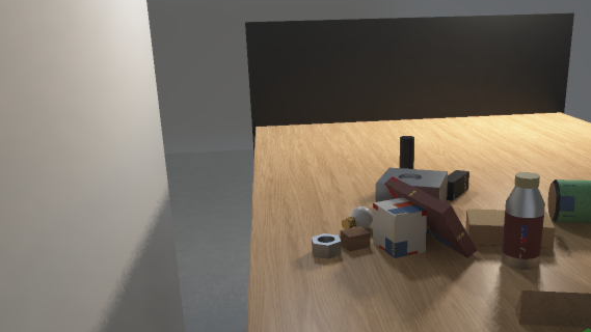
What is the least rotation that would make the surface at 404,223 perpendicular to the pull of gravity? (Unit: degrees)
90°

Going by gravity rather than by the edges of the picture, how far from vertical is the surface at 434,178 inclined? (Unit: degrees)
90°

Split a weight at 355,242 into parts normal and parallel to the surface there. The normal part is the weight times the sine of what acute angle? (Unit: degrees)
1°

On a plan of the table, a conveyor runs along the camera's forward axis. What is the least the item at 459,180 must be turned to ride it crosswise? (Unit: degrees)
54°

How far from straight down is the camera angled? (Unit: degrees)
75°

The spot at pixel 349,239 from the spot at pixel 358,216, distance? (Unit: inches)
3 inches

